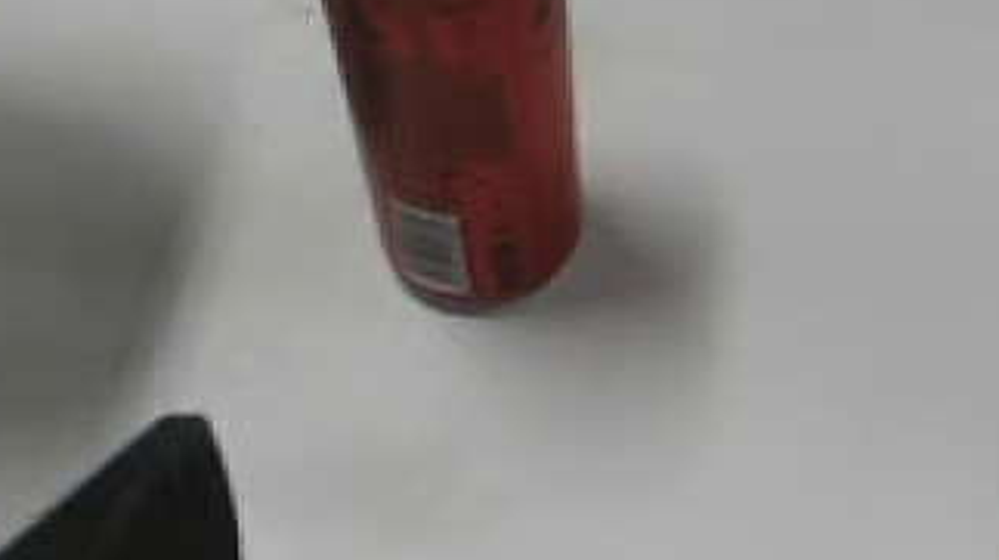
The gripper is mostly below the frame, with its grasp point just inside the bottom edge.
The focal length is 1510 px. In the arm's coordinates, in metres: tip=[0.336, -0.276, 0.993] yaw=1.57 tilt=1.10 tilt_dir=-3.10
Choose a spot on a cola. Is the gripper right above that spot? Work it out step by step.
Cola: pixel (437, 17)
Going straight down, the gripper lands: below the picture
Offset right in the picture ≈ -0.047 m
Offset up in the picture ≈ 0.169 m
Picture right, in the arm's axes = (cos(yaw), sin(yaw)) = (cos(1.57), sin(1.57)) = (0.001, 1.000)
Picture up, in the arm's axes = (-sin(yaw), cos(yaw)) = (-1.000, 0.001)
Move = offset right × picture right + offset up × picture up = -0.047 × (0.001, 1.000) + 0.169 × (-1.000, 0.001) = (-0.169, -0.047) m
Goal = tip + move = (0.336, -0.276) + (-0.169, -0.047) = (0.167, -0.323) m
Distance to move = √((-0.169)² + (-0.047)²) = 0.175 m
Lined up (within 0.02 m)? 0.175 ≥ 0.02, so no
